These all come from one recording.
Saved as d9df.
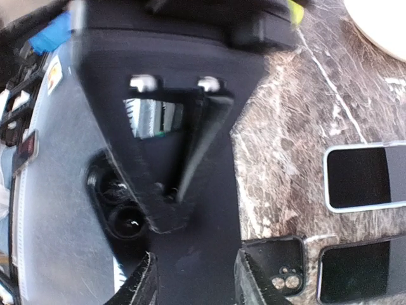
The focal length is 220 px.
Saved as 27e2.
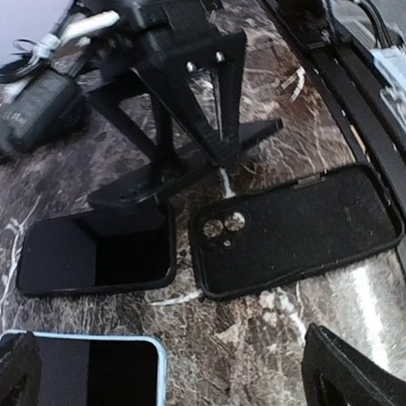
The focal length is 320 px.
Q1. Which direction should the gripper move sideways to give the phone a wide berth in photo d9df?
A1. Left.

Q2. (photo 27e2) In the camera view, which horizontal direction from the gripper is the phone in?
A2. Left.

